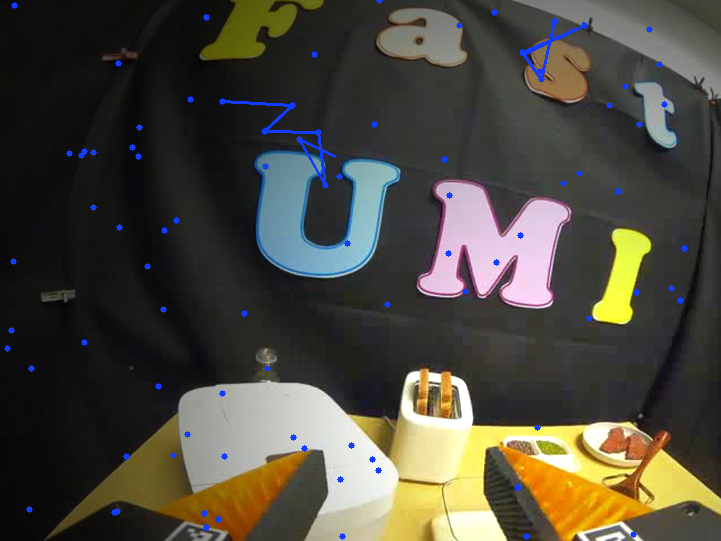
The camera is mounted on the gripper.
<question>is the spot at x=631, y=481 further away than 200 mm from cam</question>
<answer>Yes</answer>
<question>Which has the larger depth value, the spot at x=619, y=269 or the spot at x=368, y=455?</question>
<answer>The spot at x=619, y=269</answer>
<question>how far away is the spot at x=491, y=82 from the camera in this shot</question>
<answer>Around 749 mm</answer>
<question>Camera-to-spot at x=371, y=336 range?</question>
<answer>Around 812 mm</answer>
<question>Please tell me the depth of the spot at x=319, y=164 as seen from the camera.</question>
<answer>Around 800 mm</answer>
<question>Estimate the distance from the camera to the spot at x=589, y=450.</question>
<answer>Around 585 mm</answer>
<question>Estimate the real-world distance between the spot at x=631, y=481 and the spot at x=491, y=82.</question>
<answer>Around 1020 mm</answer>
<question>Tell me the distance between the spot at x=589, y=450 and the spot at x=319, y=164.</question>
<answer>Around 951 mm</answer>
